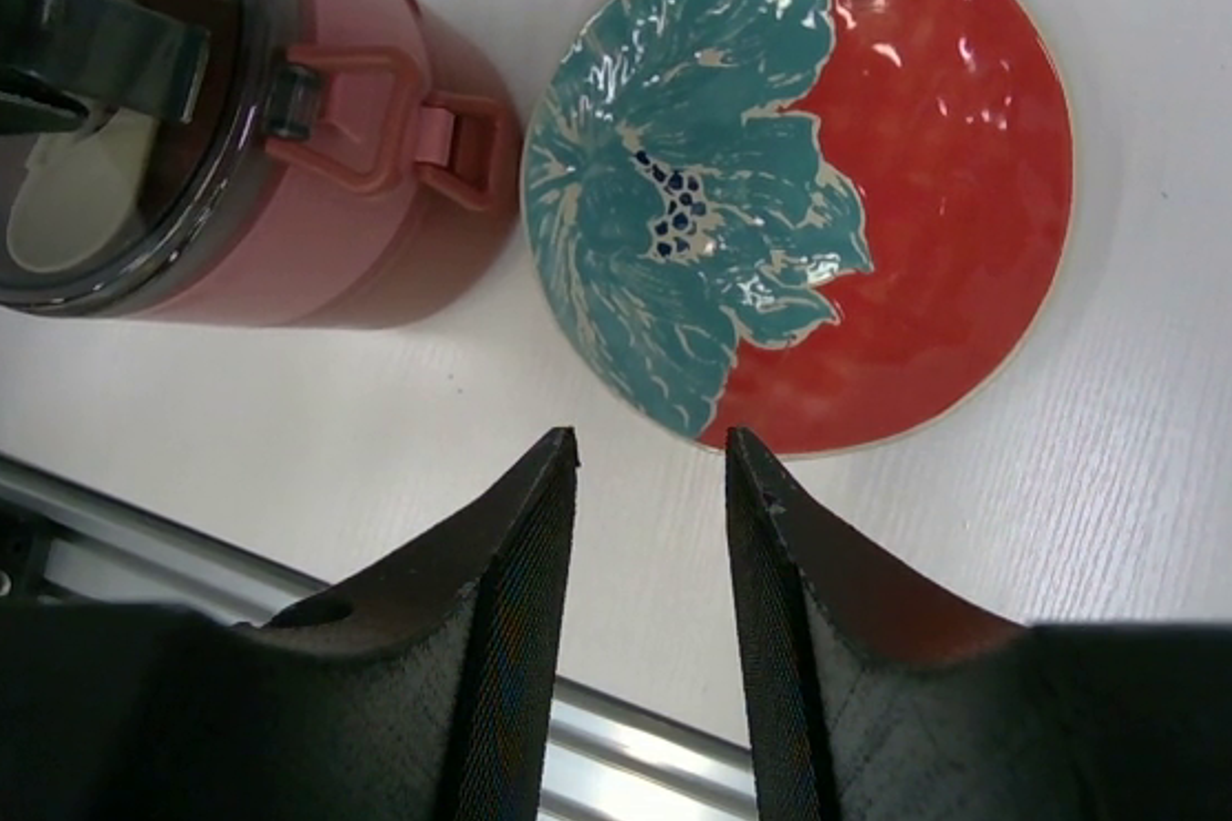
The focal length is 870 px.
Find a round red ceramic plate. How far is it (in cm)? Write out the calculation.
Position in the image: (801, 158)
Edges: (525, 182), (1071, 182)
Apparent span = 1071 − 525 = 546 px
Real span ≈ 21.0 cm
Distance from the camera = focal length × real span ÷ apparent span = 870 × 21.0 ÷ 546 = 33.5 cm
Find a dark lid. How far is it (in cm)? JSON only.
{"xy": [82, 222], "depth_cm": 23.0}
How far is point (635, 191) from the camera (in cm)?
36.4
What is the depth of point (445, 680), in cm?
6.1
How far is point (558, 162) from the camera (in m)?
0.36
